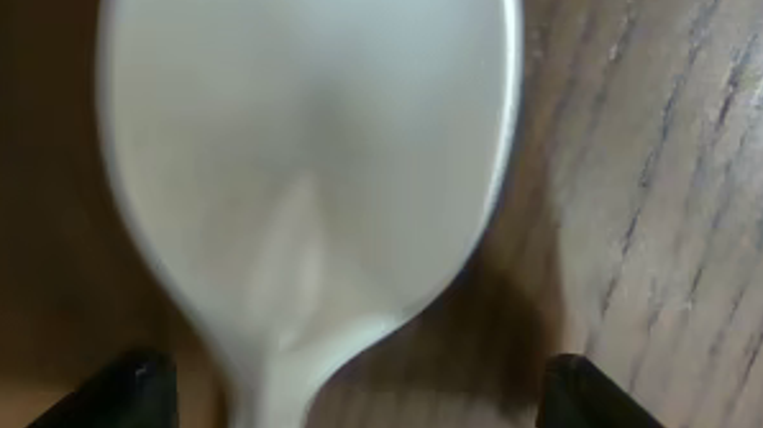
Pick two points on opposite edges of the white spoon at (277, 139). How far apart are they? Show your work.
True span ~ 4.1 cm
Edges: (103, 139), (508, 139)
Span in the image = 508 - 103 = 405 px
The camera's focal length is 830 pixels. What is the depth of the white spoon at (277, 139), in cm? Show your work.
Distance = focal length * true span / span in the image = 830 * 4.1 / 405 = 8.4 cm
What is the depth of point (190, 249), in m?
0.088
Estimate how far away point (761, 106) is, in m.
0.085
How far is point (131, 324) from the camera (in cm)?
9.7
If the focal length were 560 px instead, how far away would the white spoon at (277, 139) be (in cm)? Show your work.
Distance = focal length * true span / span in the image = 560 * 4.1 / 405 = 5.7 cm
